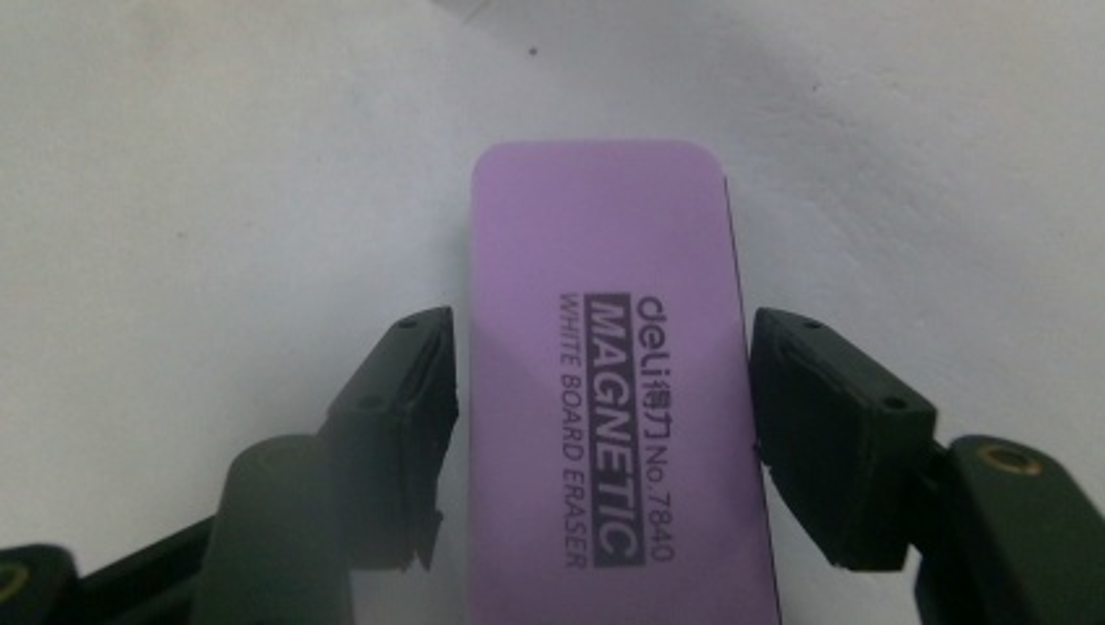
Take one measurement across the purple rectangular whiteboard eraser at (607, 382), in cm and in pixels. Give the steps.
Real size ~ 4.3 cm
Endpoints: (473, 382), (746, 382)
Size in pixels = 746 - 473 = 273 px
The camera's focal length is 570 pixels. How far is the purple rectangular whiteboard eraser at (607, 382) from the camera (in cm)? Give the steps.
Distance from the camera = focal length * real size / size in pixels = 570 * 4.3 / 273 = 9.0 cm
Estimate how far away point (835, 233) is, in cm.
14.6
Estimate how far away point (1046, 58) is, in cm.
16.4
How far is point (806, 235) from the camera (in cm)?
14.6
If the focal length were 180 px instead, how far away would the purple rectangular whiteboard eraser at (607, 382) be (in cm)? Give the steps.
Distance from the camera = focal length * real size / size in pixels = 180 * 4.3 / 273 = 2.8 cm
